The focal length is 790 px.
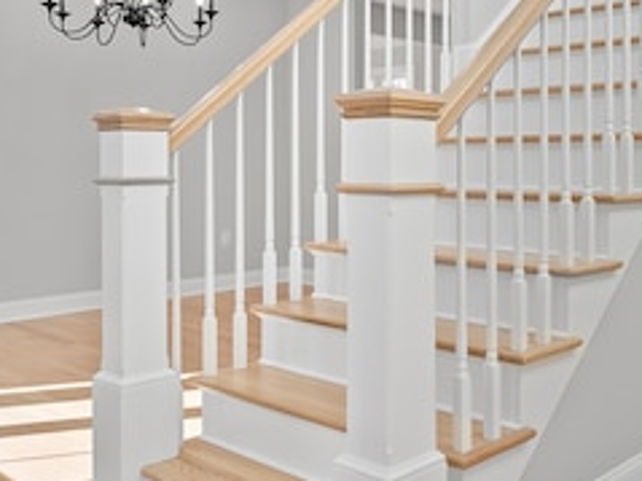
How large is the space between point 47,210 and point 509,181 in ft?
13.3

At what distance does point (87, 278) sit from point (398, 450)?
16.0 feet

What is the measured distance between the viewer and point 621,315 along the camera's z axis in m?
2.24

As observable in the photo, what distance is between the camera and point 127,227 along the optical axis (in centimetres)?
238

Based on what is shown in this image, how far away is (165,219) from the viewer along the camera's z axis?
2.46 m

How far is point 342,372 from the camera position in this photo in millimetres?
2442

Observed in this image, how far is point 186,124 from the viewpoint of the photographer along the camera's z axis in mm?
2493

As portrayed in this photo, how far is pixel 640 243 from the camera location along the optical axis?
229cm

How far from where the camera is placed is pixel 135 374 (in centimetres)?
242

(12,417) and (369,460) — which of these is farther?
(12,417)

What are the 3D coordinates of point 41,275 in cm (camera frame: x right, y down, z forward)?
(-179, 21, 597)

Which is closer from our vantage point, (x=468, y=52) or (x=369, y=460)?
(x=369, y=460)

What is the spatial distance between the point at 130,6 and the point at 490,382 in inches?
144

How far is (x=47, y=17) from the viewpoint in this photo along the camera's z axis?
5.89 metres

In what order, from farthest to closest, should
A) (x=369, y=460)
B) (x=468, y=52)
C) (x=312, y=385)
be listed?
1. (x=468, y=52)
2. (x=312, y=385)
3. (x=369, y=460)

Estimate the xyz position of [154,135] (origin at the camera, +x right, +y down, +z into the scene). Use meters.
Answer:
(-0.44, -0.30, 2.40)

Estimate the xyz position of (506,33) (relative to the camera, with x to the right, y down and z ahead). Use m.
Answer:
(0.44, -0.49, 1.82)

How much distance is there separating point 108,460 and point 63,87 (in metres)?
4.08

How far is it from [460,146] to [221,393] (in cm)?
107

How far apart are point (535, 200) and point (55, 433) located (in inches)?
80.7

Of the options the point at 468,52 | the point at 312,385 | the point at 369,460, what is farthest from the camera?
the point at 468,52

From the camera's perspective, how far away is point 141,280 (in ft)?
7.89
